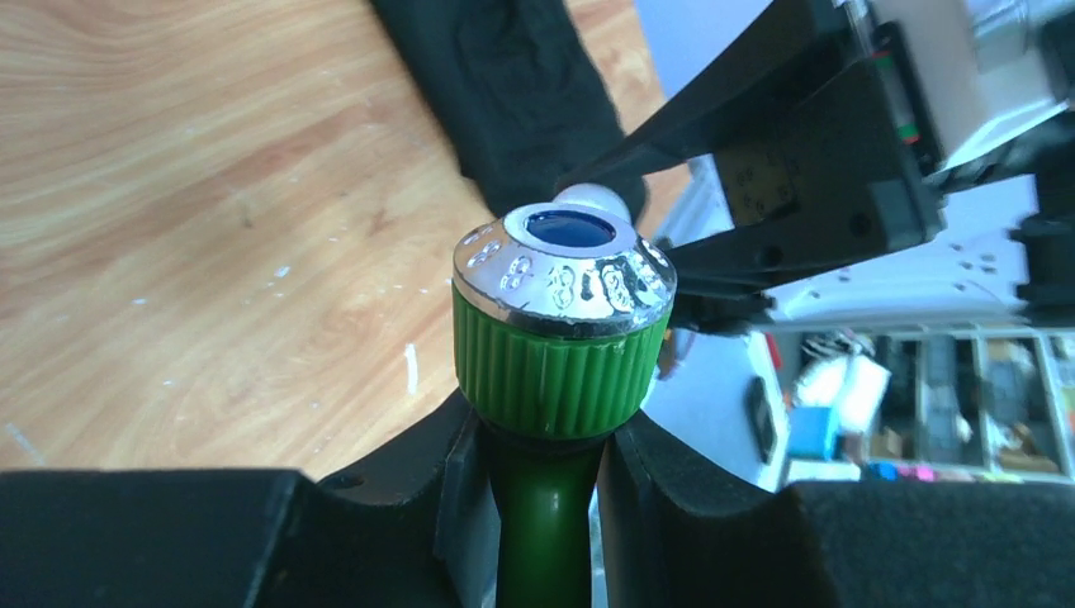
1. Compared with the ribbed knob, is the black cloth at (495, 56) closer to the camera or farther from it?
farther
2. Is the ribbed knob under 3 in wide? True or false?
true
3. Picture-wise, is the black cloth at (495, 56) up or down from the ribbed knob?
up
